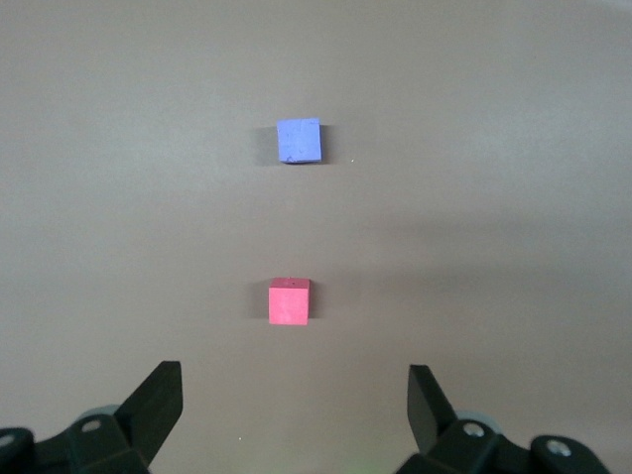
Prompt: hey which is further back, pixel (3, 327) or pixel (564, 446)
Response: Pixel (3, 327)

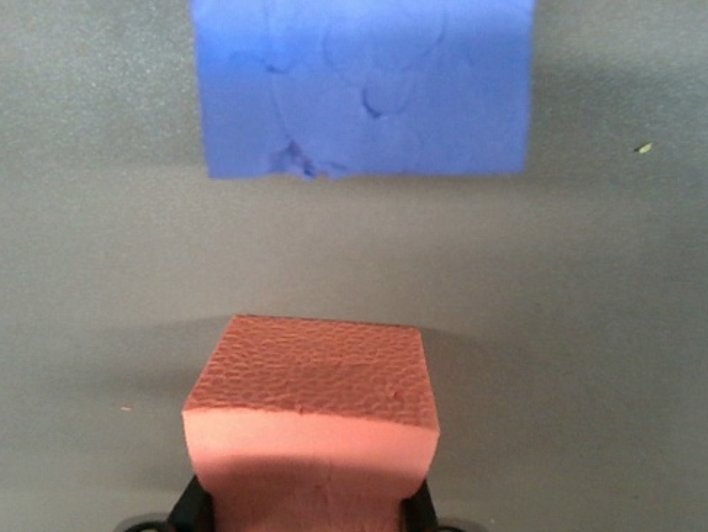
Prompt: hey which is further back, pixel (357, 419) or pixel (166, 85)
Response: Pixel (166, 85)

